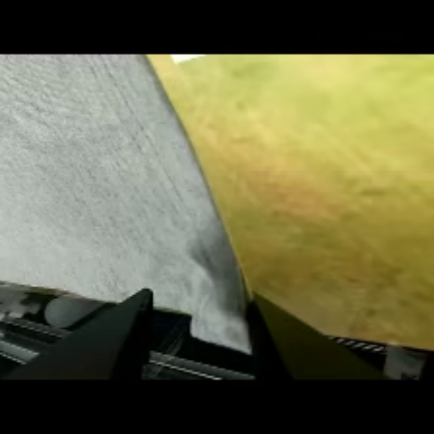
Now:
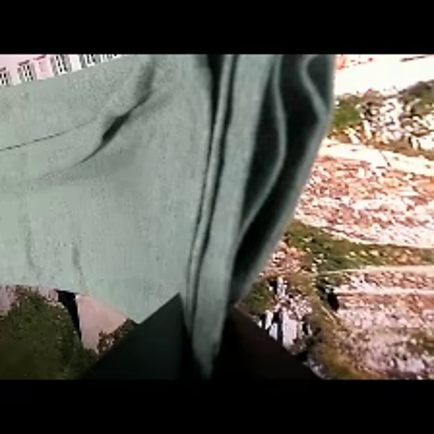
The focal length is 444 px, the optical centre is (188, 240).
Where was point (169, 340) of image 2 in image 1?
on the gripper
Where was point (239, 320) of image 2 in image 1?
on the gripper
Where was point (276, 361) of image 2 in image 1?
on the gripper
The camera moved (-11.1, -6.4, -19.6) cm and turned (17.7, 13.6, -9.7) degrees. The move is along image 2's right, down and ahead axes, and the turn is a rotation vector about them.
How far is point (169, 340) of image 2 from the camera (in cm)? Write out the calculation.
Same point in image 1: it moves with the camera, so can't triangulate
Estimated depth ≈ 12.0 cm
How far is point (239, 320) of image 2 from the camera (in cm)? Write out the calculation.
Same point in image 1: it moves with the camera, so can't triangulate
Estimated depth ≈ 13.8 cm
